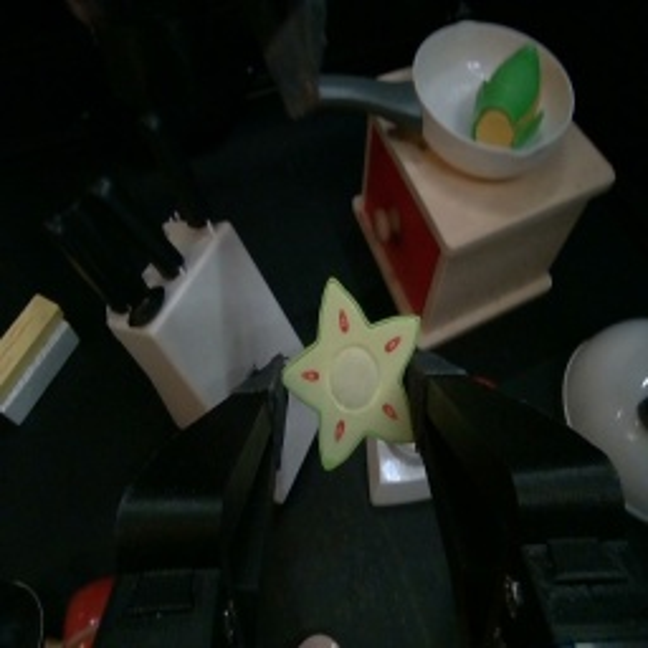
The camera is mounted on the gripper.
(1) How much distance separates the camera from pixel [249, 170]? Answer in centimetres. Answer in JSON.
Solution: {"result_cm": 52.5}
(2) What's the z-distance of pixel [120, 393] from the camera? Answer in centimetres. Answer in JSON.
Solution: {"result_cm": 38.5}
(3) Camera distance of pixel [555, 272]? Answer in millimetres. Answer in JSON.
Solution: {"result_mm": 430}
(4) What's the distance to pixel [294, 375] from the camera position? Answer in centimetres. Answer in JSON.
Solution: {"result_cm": 12.8}
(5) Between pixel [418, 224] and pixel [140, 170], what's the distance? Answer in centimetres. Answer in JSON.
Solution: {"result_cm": 40.0}
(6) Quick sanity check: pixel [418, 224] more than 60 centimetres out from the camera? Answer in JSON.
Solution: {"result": false}
